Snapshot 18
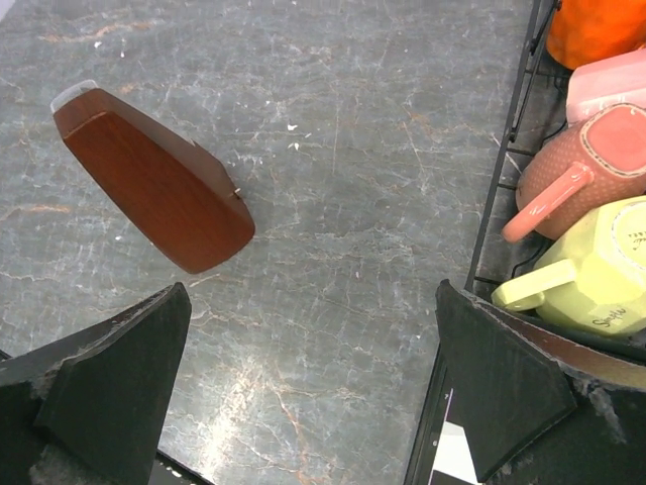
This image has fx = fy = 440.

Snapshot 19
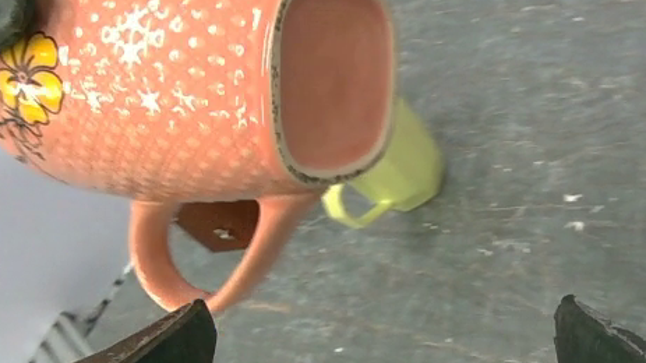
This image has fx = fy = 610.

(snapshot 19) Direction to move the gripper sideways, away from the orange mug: right.
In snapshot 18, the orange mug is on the right.
